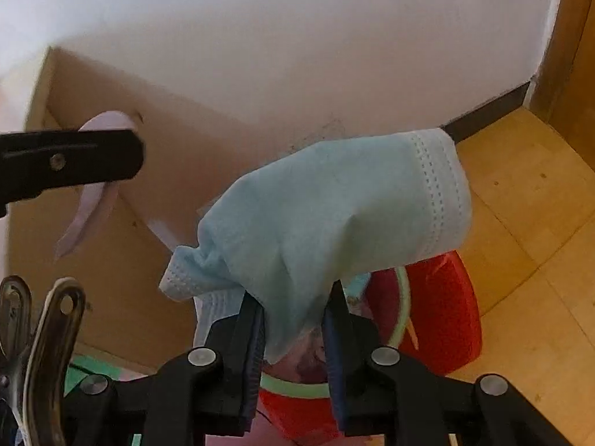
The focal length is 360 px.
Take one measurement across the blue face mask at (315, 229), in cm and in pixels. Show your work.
Actual size ~ 4.9 cm
Opposite edges: (273, 161), (348, 282)
Size in pixels = sqrt((348 - 273)**2 + (282 - 161)**2) = 142 px
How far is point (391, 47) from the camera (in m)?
0.688
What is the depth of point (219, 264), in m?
0.119
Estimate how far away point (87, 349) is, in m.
0.296
